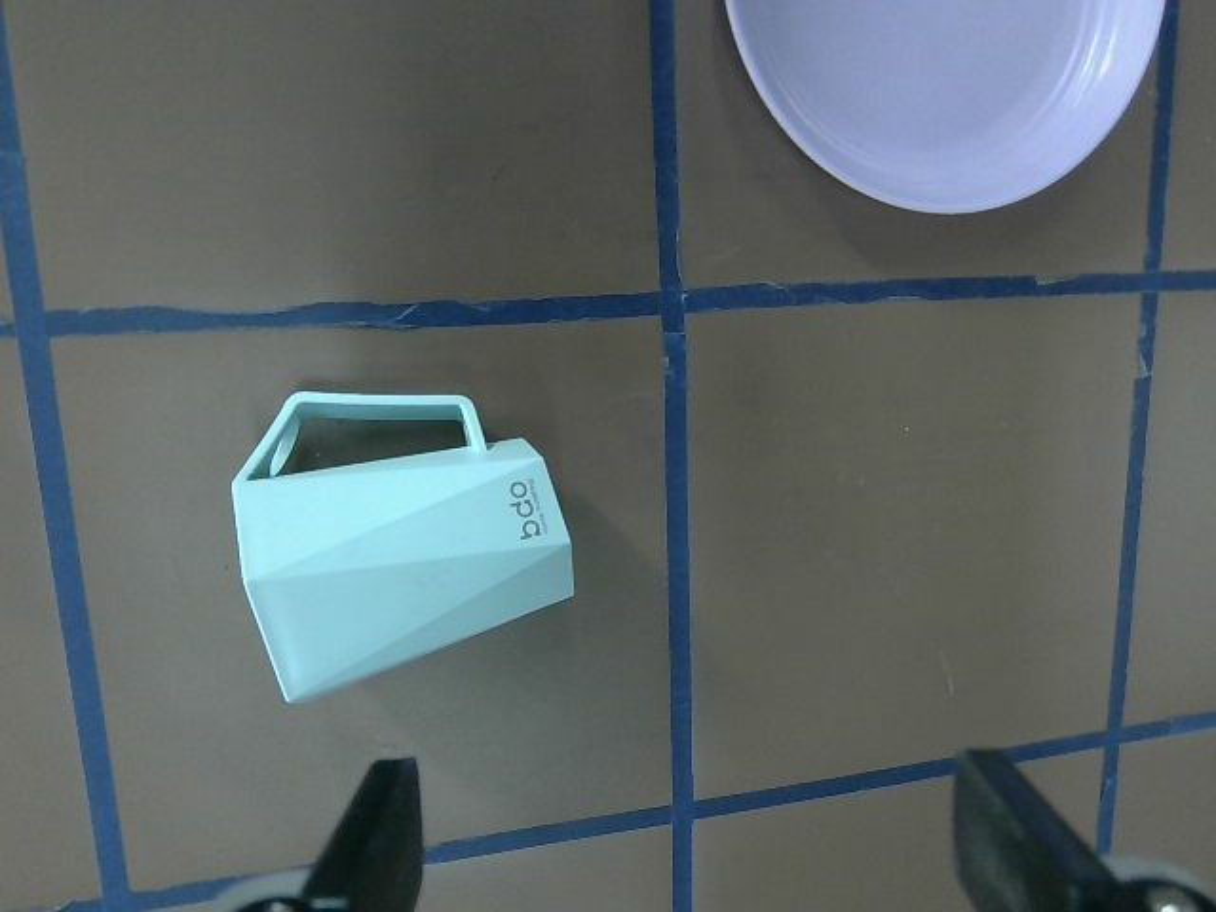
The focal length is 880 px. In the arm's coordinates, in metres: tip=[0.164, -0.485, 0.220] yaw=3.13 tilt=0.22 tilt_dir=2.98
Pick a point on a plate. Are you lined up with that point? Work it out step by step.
Plate: pixel (943, 105)
Going straight down, the gripper lands at: (553, 559)
Offset right in the image: about 0.184 m
Offset up in the image: about 0.173 m
Image right, in the arm's axes = (cos(yaw), sin(yaw)) = (cos(3.13), sin(3.13)) = (-1.000, 0.012)
Image up, in the arm's axes = (-sin(yaw), cos(yaw)) = (-0.012, -1.000)
Move = offset right * image right + offset up * image up = 0.184 * (-1.000, 0.012) + 0.173 * (-0.012, -1.000) = (-0.186, -0.171) m
New position = tip + move = (0.164, -0.485) + (-0.186, -0.171) = (-0.022, -0.656) m
Length of the move = sqrt((-0.186)^2 + (-0.171)^2) = 0.253 m
Lined up (within 0.02 m)? 0.253 >= 0.02, so no
